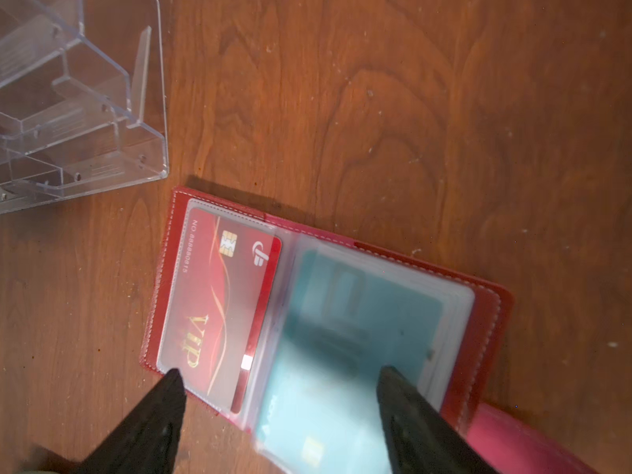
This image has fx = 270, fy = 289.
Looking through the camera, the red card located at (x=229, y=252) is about 13 cm away.
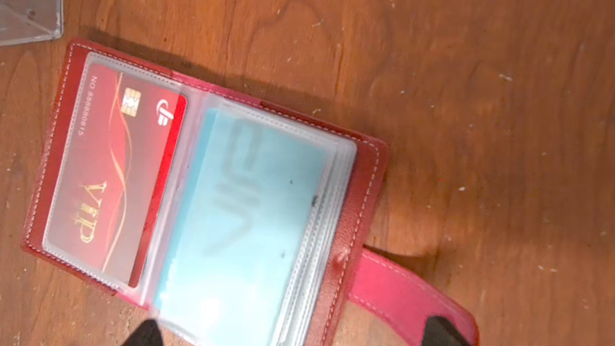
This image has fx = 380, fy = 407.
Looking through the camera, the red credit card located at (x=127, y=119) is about 18 cm away.
